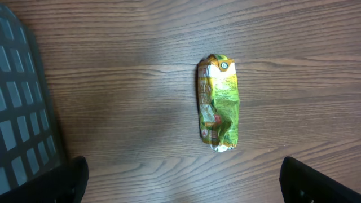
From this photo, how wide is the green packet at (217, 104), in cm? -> 6.7 cm
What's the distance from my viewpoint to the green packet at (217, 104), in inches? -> 10.2 in
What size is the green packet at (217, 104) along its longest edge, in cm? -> 14.4 cm
